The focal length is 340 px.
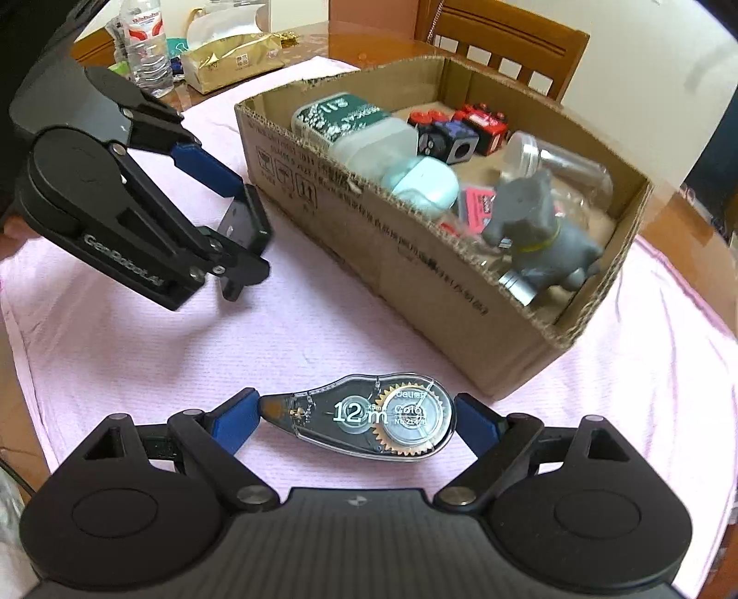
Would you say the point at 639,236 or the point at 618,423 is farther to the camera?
the point at 639,236

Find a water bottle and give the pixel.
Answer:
(148, 46)

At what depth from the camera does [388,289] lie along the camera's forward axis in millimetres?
193

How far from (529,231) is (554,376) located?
0.325 ft

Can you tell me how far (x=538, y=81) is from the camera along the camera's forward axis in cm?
60.3

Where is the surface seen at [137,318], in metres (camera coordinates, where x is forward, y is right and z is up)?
(0.198, -0.149, -0.002)

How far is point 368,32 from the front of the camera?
52.0 centimetres

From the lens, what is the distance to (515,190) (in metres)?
0.154

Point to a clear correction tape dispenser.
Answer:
[365,417]

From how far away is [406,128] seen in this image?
0.687 ft

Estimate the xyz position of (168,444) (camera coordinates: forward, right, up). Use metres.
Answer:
(0.080, -0.053, -0.036)

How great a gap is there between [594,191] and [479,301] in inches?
7.81

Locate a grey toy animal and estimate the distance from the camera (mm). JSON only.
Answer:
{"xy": [540, 231], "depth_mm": 137}

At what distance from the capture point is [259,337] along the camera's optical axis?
196 mm

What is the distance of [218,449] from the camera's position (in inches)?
2.79

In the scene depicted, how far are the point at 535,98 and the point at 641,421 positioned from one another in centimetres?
29.6

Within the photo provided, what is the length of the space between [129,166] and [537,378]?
0.238m

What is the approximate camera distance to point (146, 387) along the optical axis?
0.176 meters

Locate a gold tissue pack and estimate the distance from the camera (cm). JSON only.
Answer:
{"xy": [231, 58], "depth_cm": 33.9}

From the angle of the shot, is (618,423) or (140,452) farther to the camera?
(618,423)
